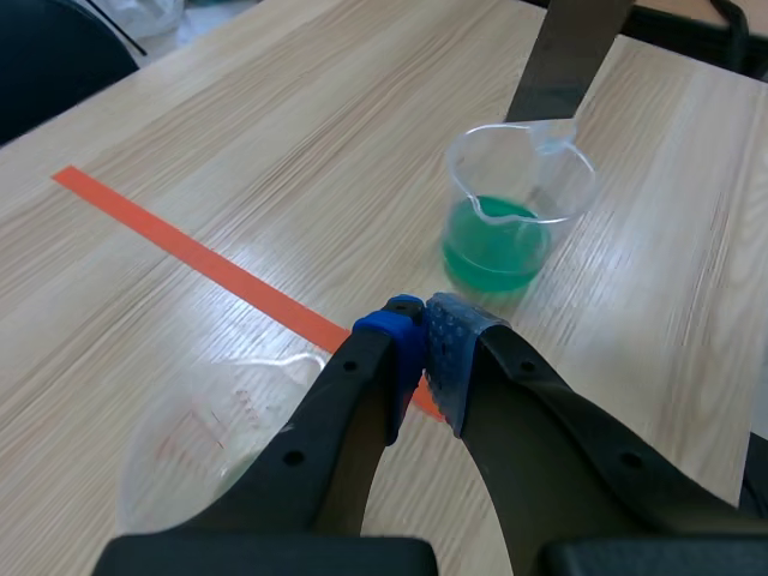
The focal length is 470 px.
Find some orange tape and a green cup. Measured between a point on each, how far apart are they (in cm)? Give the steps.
Orange tape: pixel (303, 321), depth ≈ 32.4 cm
Green cup: pixel (521, 183), depth ≈ 34.6 cm
Difference across the image ≈ 18.6 cm
Depth difference = 34.6 − 32.4 = 2.2 cm
Distance = √(difference across the image² + depth difference²) = √(18.6² + 2.2²) = 18.7 cm
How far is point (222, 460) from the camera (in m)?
0.25
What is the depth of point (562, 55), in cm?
23.3
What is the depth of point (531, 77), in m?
0.24
